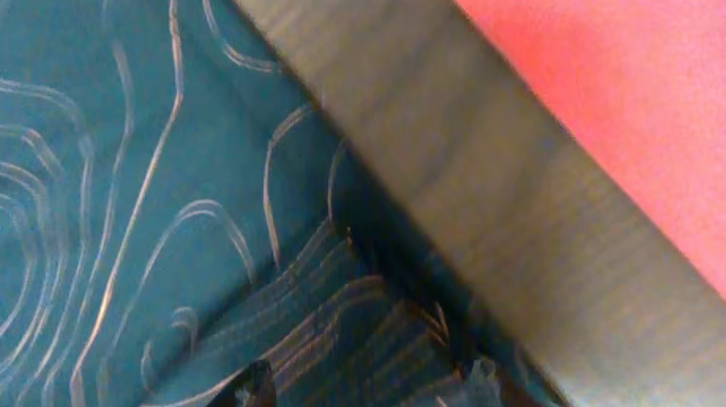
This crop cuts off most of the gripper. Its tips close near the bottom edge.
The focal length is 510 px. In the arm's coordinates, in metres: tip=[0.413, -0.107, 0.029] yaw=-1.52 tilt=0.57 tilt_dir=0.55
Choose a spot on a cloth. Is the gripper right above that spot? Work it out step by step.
Cloth: at (687, 40)
Going straight down, the gripper lands at: (417, 353)
Offset right in the image ≈ 0.064 m
Offset up in the image ≈ 0.076 m
Image right, in the arm's axes = (cos(yaw), sin(yaw)) = (cos(-1.52), sin(-1.52)) = (0.051, -0.999)
Image up, in the arm's axes = (-sin(yaw), cos(yaw)) = (0.999, 0.051)
Move = offset right × image right + offset up × image up = 0.064 × (0.051, -0.999) + 0.076 × (0.999, 0.051) = (0.079, -0.060) m
New position = tip + move = (0.413, -0.107) + (0.079, -0.060) = (0.492, -0.167) m
Distance to move = √(0.079² + (-0.060)²) = 0.099 m
Lined up (within 0.02 m)? 0.099 ≥ 0.02, so no
